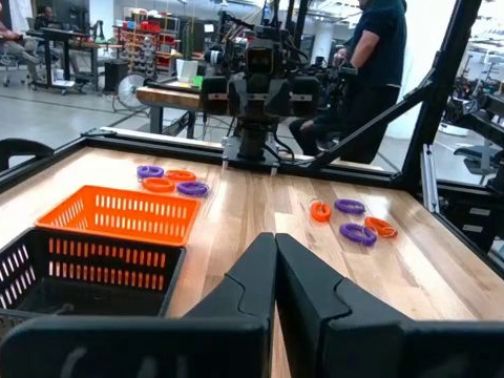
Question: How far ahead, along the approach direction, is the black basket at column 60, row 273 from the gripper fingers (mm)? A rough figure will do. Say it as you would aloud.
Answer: Two hundred millimetres

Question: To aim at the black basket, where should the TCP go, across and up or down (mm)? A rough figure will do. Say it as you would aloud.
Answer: Left two hundred four millimetres, down one hundred forty-one millimetres

